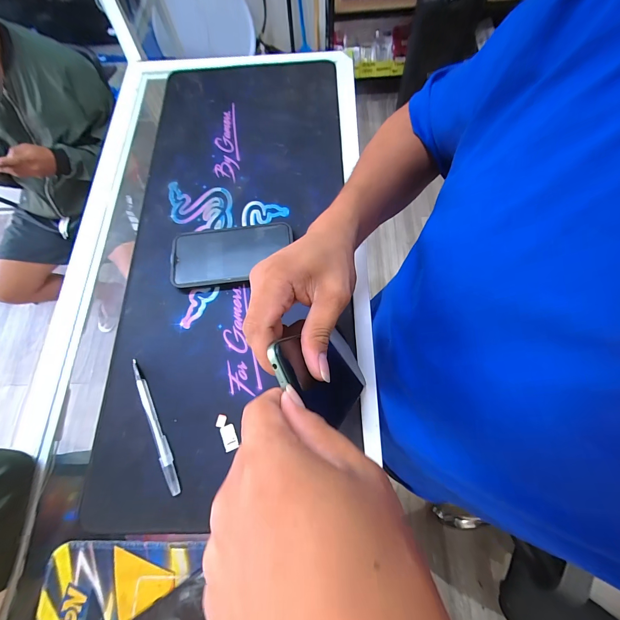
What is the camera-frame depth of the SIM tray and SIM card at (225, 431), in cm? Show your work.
Edge pixels: (220, 414), (234, 450)
Actual size across the line of sight ≈ 4.2 cm
Apparent size = √((234 − 220)² + (450 − 414)²) = 39 px
Focal length ≈ 300 px
Depth = focal length × actual size ÷ apparent size = 300 × 4.2 ÷ 39 = 32.3 cm
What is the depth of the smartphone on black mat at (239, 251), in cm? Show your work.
Edge pixels: (171, 254), (292, 241)
Actual size across the line of sight ≈ 16.3 cm
Apparent size = √((292 − 171)² + (254 − 241)²) = 122 px
Depth = focal length × actual size ÷ apparent size = 300 × 16.3 ÷ 122 = 40.1 cm
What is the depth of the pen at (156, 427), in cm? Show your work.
Edge pixels: (135, 359), (177, 496)
Actual size across the line of sight ≈ 15.7 cm
Apparent size = √((177 − 135)² + (496 − 359)²) = 143 px
Depth = focal length × actual size ÷ apparent size = 300 × 15.7 ÷ 143 = 32.9 cm
